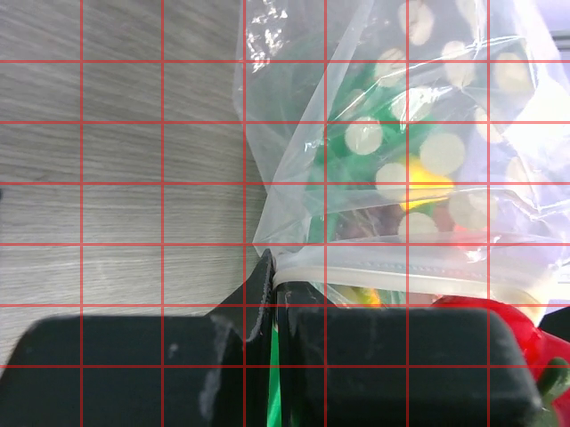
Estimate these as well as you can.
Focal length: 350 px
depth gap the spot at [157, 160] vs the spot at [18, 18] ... 2.7 inches.
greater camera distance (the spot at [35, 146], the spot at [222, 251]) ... The spot at [222, 251].
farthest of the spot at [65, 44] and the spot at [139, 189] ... The spot at [139, 189].
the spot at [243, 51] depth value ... 10.1 inches.
